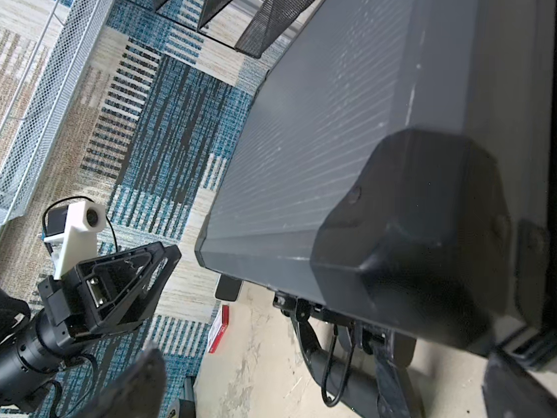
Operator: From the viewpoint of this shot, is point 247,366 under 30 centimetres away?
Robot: No.
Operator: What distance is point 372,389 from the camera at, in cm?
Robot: It's about 20.7 centimetres away.
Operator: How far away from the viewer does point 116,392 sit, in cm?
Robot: 8.4 centimetres or so.
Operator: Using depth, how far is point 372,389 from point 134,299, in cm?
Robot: Close to 28.6 centimetres.
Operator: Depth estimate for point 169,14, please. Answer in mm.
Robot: 661 millimetres or so.
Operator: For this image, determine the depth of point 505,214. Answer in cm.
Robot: Maybe 8.5 centimetres.
